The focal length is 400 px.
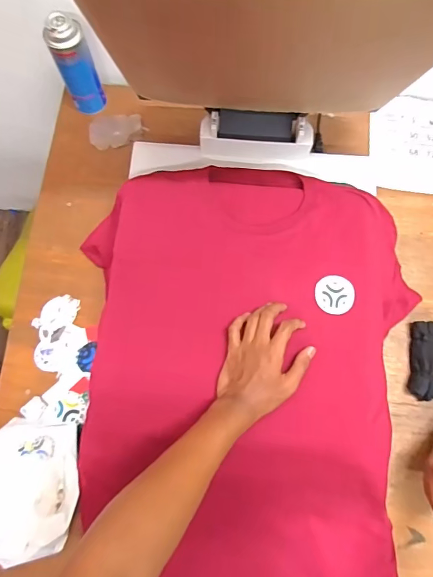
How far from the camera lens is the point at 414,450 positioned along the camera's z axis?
0.65 m

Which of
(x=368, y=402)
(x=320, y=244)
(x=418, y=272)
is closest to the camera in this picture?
(x=368, y=402)

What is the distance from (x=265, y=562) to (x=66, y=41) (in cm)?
89.4

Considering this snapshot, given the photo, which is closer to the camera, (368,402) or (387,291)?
(368,402)

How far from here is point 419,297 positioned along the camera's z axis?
2.242 ft

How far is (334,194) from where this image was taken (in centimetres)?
63.4

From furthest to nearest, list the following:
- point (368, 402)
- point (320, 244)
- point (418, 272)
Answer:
1. point (418, 272)
2. point (320, 244)
3. point (368, 402)

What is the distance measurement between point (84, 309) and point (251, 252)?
0.31m

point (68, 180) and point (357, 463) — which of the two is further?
point (68, 180)

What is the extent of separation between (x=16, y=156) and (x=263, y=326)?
161.7cm

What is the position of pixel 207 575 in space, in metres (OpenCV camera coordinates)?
(-0.014, 0.433, 0.604)

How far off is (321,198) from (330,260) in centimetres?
10.2

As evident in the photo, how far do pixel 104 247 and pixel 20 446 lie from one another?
0.34 meters

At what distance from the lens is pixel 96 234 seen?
697mm

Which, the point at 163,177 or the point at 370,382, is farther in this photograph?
the point at 163,177

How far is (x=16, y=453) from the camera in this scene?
24.41 inches

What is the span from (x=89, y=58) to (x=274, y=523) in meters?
0.84

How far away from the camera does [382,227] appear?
0.65m

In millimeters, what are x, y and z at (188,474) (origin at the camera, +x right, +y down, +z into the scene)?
(-28, 184, 394)

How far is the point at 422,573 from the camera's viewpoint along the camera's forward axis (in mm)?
602

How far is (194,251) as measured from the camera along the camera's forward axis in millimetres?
621

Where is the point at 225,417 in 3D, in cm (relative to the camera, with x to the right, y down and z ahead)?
(1.1, 15.5, 47.9)

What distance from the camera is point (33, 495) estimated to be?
2.050 feet
